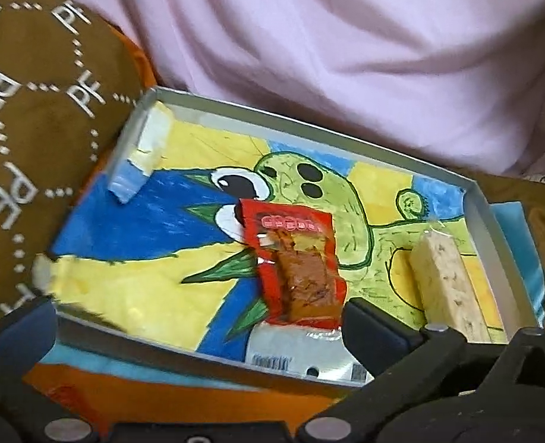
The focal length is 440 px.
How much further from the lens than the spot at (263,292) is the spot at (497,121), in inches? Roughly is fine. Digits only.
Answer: 8
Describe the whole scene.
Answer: A shallow tray with a grey rim sits on patterned fabric, with pale purple cloth behind it. Inside is a bright green, blue and yellow cartoon picture, with a few small items lying on top. Dark gripper fingers reach in from the bottom edge.
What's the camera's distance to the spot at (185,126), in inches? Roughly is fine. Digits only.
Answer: 16
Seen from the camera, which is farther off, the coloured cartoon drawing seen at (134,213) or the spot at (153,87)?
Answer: spot at (153,87)
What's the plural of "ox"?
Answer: Oxen
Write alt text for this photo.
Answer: A grey-rimmed tray with a colourful cartoon picture in it holds several items, with dark gripper fingers in front.
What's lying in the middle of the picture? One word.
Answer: Packet
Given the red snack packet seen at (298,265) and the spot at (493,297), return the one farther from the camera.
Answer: spot at (493,297)
